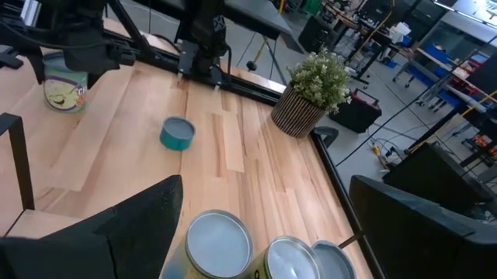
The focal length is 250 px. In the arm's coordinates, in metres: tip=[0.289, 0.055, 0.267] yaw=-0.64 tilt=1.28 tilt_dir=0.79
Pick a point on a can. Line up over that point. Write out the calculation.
Can: at (67, 85)
Where the gripper would land: below the picture
Error right in the picture ≈ -0.234 m
Error up in the picture ≈ 0.304 m
Picture right, in the arm's axes = (cos(yaw), sin(yaw)) = (cos(-0.64), sin(-0.64)) = (0.802, -0.597)
Picture up, in the arm's axes = (-sin(yaw), cos(yaw)) = (0.597, 0.802)
Move = error right × picture right + error up × picture up = -0.234 × (0.802, -0.597) + 0.304 × (0.597, 0.802) = (-0.006, 0.384) m
Goal = tip + move = (0.289, 0.055) + (-0.006, 0.384) = (0.283, 0.439) m
Distance to move = √((-0.006)² + 0.384²) = 0.384 m
Lined up already (within 0.02 m)? 0.384 ≥ 0.02, so no
